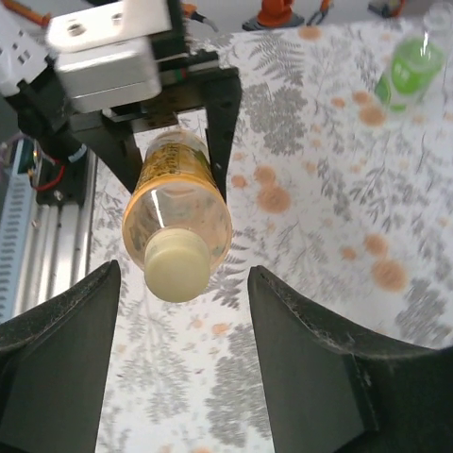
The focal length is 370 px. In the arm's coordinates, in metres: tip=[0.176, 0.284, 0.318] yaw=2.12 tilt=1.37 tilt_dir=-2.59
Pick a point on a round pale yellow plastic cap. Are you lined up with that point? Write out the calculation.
Round pale yellow plastic cap: at (176, 254)
Going straight down, the gripper lands at: (184, 283)
Error right in the image ≈ -0.003 m
Error up in the image ≈ 0.009 m
Image right, in the arm's axes = (cos(yaw), sin(yaw)) = (cos(2.12), sin(2.12)) = (-0.522, 0.853)
Image up, in the arm's axes = (-sin(yaw), cos(yaw)) = (-0.853, -0.522)
Move = error right × image right + error up × image up = -0.003 × (-0.522, 0.853) + 0.009 × (-0.853, -0.522) = (-0.006, -0.007) m
Target = tip + move = (0.176, 0.284) + (-0.006, -0.007) = (0.170, 0.277) m
Distance to move = √((-0.006)² + (-0.007)²) = 0.009 m
Lined up (within 0.02 m)? 0.009 < 0.02, so yes
